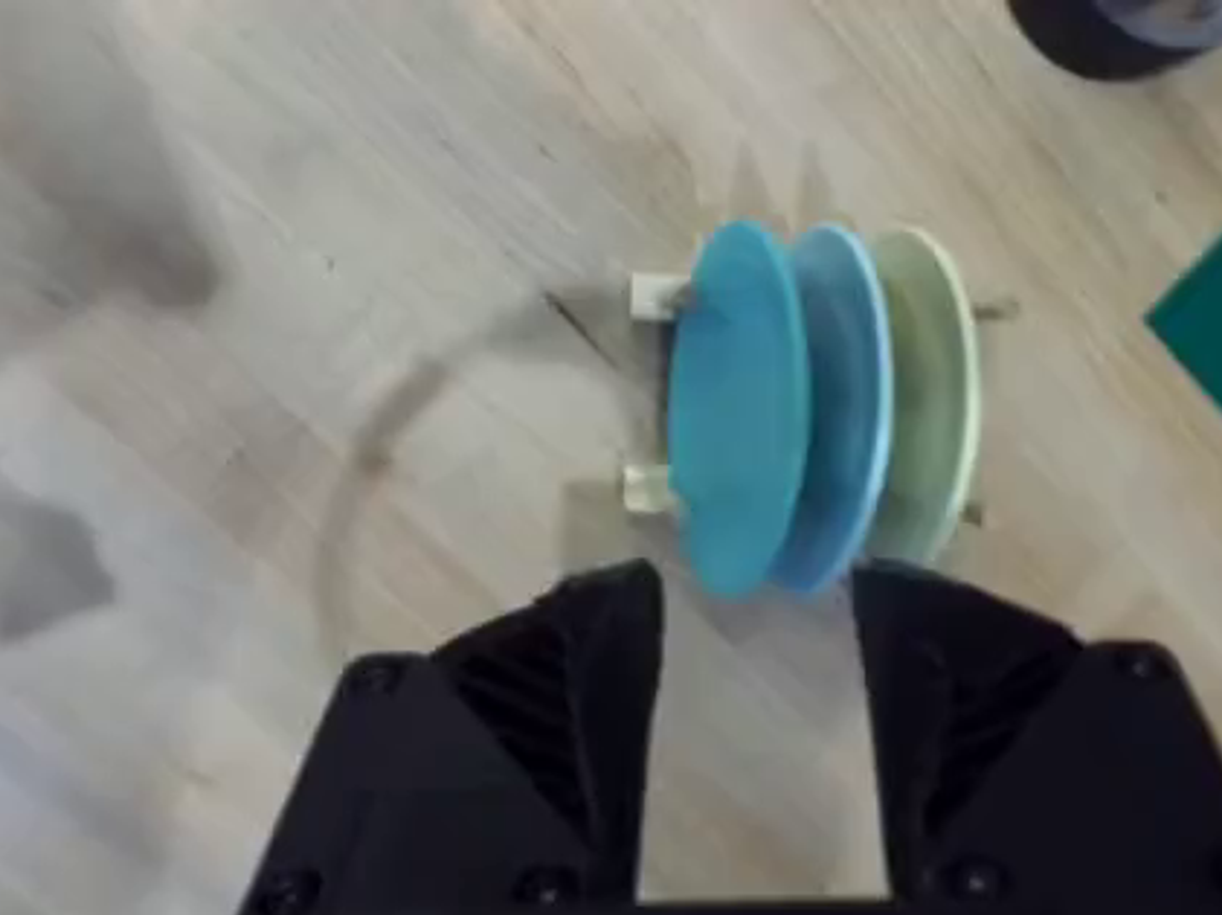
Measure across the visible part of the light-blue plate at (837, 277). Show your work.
True span ~ 9.8 cm
Opposite edges: (826, 589), (849, 232)
Span in the image = sqrt((849 - 826)**2 + (589 - 232)**2) = 358 px
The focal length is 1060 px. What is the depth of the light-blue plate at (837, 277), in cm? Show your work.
Depth = focal length * true span / span in the image = 1060 * 9.8 / 358 = 29.0 cm
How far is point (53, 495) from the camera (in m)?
0.355
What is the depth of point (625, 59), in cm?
36.3
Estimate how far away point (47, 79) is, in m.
0.334
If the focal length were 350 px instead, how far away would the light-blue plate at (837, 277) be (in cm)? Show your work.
Depth = focal length * true span / span in the image = 350 * 9.8 / 358 = 9.6 cm
